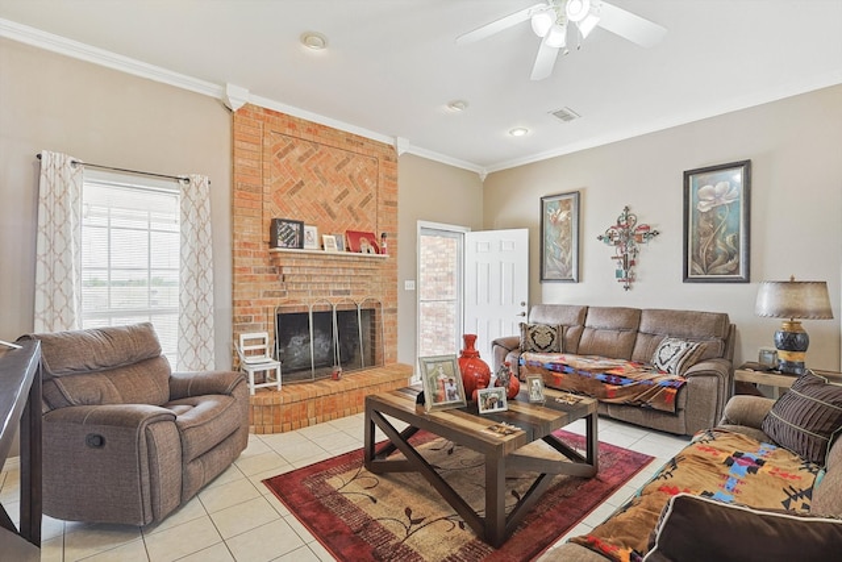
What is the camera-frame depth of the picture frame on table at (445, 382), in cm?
240.4
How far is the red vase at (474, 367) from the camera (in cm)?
250.8
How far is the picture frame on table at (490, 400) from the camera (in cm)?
231.2
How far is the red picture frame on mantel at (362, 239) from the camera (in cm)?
432.8
